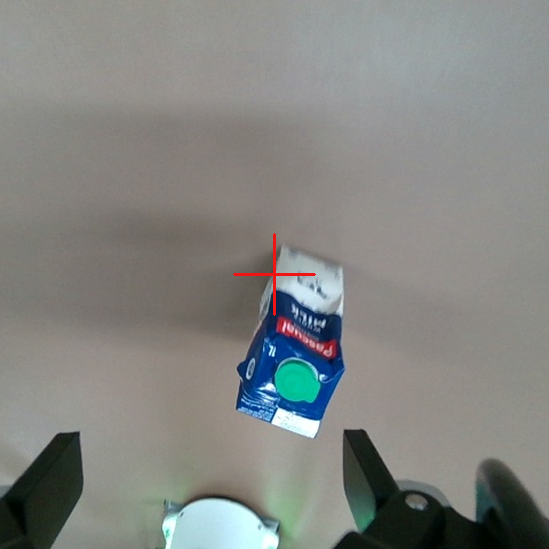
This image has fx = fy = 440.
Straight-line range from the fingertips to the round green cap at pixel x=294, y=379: 0.19m.
